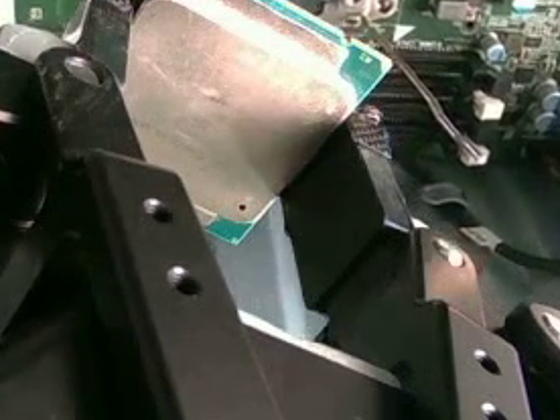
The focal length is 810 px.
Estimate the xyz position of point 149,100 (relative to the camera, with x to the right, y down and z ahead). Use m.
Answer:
(-0.023, -0.019, 0.140)

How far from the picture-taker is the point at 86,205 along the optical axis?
8.7cm

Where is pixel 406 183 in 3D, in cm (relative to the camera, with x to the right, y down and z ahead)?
(4.7, -1.1, 31.5)

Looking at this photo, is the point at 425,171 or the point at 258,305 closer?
the point at 258,305

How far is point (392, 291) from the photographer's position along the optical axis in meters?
0.120

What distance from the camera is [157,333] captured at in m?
0.072

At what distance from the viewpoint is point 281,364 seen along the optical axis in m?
0.087

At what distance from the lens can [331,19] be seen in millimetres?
278

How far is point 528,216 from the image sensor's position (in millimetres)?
304

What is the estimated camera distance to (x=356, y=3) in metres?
0.270

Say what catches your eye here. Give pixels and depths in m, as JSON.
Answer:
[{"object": "cpu", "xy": [244, 94], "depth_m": 0.141}]

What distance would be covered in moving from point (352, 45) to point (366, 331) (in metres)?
0.054

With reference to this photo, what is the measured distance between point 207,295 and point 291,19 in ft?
0.245

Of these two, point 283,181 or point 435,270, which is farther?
point 283,181

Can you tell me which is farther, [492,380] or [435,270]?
[435,270]

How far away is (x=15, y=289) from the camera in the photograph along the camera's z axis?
0.099 meters

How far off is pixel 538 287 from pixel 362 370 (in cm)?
20.0
